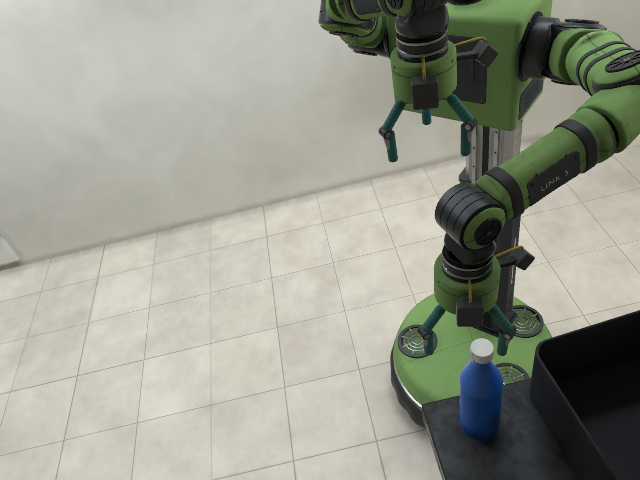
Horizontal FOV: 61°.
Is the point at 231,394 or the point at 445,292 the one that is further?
the point at 231,394

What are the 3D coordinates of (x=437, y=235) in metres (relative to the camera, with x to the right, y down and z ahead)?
(0.556, -0.021, 2.572)

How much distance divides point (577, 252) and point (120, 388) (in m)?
2.03

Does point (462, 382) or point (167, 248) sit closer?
point (462, 382)

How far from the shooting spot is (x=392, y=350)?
200.7cm

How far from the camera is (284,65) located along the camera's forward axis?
2.46m

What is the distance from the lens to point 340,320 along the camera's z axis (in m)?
2.32

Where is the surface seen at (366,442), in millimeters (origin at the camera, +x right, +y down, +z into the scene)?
(164, 713, 1913)

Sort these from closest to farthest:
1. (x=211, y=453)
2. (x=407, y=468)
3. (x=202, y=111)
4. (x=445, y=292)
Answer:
1. (x=445, y=292)
2. (x=407, y=468)
3. (x=211, y=453)
4. (x=202, y=111)

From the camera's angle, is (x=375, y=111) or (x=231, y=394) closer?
(x=231, y=394)

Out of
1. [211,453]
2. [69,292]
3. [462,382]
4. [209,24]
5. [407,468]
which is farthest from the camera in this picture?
[69,292]

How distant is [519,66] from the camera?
38.29 inches

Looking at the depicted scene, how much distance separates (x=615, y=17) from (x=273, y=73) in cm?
162.5

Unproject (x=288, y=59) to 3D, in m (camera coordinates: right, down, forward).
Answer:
(-0.142, -0.812, 2.444)

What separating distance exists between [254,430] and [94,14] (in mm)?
1761

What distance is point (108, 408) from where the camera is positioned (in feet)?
7.27

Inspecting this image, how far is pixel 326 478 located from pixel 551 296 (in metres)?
1.14

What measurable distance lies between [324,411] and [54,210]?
1764mm

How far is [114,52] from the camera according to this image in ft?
7.57

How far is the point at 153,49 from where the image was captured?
7.625 ft

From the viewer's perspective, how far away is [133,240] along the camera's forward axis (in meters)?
2.97

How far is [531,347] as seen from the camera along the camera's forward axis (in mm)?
1792

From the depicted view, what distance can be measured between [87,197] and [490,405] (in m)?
2.44
